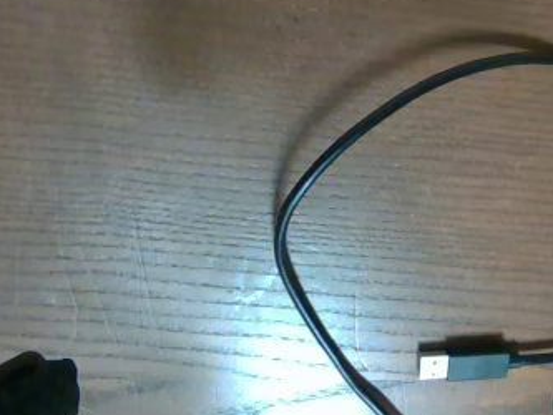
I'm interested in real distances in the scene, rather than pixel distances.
Please give distance of pixel (40, 100) from pixel (37, 314).
~8.6cm
Which sits in front relative to the camera, pixel (47, 143) or pixel (508, 400)?
Pixel (47, 143) is in front.
How much is the distance from pixel (47, 143) to pixel (472, 241)?
About 17.2cm, straight-line.
How long would a straight line from pixel (533, 246) to pixel (508, 400) be?
Approximately 7.7cm.
Work out how far pixel (523, 251) is from the camera's viewpoint.
About 22.4cm.
